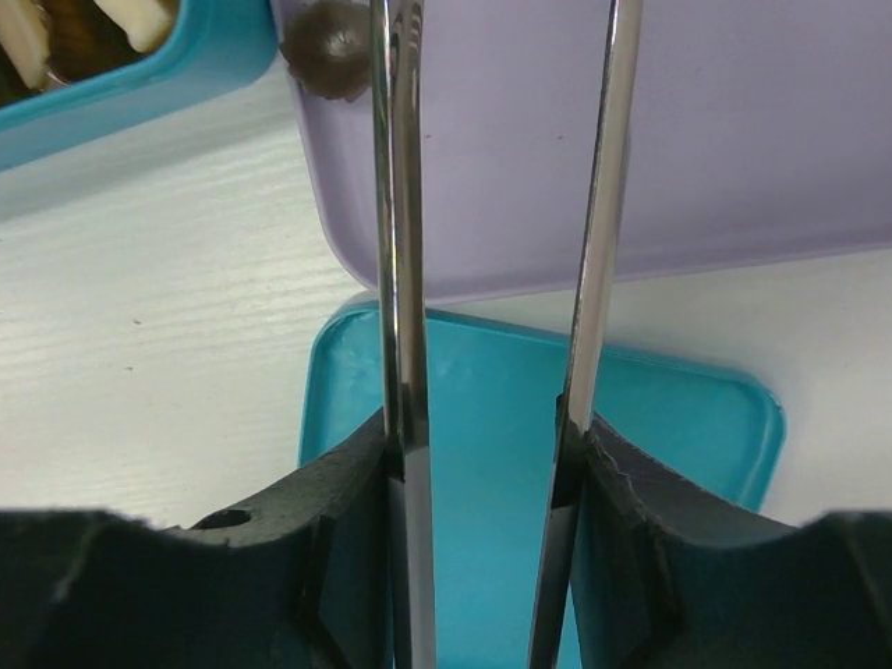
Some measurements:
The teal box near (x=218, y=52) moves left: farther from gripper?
yes

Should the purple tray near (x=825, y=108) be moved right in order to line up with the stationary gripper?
no

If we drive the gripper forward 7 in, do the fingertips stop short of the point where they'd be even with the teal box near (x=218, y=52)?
no

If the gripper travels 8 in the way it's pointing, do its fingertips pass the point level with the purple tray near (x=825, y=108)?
yes

